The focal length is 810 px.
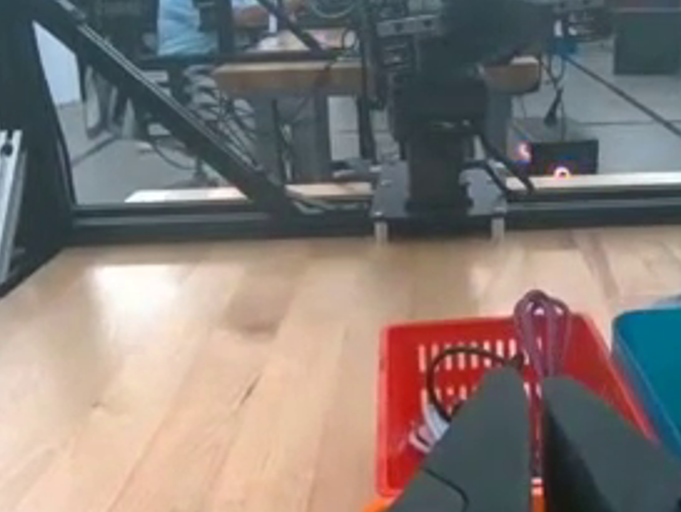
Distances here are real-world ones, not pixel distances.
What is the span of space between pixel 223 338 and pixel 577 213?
357mm

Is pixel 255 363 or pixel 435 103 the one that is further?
pixel 435 103

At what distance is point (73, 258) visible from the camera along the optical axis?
2.520 ft

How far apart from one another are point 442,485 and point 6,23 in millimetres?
749

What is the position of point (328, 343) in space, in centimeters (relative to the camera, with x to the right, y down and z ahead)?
(-0.6, 6.0, 55.7)

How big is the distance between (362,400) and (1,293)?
365 millimetres

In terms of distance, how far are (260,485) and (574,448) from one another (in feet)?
1.134

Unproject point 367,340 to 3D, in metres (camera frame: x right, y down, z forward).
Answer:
(0.020, 0.058, 0.552)

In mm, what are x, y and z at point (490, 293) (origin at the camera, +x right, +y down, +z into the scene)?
(116, 29, 613)

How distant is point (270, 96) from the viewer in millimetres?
2037

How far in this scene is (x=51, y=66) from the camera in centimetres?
79.9

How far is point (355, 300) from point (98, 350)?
0.591 ft

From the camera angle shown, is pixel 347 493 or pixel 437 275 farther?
pixel 437 275

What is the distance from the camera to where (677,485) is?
0.069 metres

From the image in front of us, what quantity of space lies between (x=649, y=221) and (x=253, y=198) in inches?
14.65

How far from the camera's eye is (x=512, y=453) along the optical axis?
7.6cm

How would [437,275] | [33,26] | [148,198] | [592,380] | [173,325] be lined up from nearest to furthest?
1. [592,380]
2. [173,325]
3. [437,275]
4. [33,26]
5. [148,198]

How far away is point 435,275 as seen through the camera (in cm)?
65.7

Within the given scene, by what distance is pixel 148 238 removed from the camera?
79.4 cm

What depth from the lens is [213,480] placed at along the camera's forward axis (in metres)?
0.418

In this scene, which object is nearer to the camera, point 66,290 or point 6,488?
point 6,488

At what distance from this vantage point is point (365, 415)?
0.463m

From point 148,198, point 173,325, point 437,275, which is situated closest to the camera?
point 173,325
